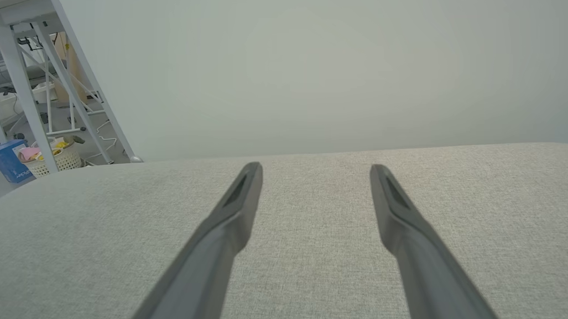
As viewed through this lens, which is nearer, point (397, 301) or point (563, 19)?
point (397, 301)

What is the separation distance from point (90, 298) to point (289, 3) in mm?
539

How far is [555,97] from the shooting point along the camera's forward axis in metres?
0.471

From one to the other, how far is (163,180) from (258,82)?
30.8 cm

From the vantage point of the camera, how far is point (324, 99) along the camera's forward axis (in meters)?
0.604

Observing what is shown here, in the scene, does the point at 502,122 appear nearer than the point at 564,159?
No

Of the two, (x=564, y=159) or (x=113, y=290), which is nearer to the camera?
(x=113, y=290)

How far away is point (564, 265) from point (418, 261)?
0.797 feet

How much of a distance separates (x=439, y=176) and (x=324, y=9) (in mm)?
381

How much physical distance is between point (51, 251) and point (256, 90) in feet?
1.501

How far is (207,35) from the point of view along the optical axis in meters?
0.598

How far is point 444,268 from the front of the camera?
0.062m

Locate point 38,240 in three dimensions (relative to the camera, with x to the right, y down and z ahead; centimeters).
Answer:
(-31.3, 10.4, 36.3)

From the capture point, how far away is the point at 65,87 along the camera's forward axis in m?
1.333

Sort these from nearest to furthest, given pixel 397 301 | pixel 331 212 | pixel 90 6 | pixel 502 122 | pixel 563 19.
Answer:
pixel 397 301
pixel 331 212
pixel 563 19
pixel 502 122
pixel 90 6

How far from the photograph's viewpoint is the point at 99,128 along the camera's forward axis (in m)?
2.155

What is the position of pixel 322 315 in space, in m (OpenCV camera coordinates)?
(0.029, 0.119, 0.209)

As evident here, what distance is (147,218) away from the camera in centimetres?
35.8

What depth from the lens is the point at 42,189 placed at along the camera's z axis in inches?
20.35

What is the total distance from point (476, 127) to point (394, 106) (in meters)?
0.181

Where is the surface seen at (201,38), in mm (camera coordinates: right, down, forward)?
(-185, -272, 606)

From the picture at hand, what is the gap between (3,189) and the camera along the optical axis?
1.436m

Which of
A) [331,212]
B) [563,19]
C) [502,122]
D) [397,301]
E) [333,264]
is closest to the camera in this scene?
[397,301]
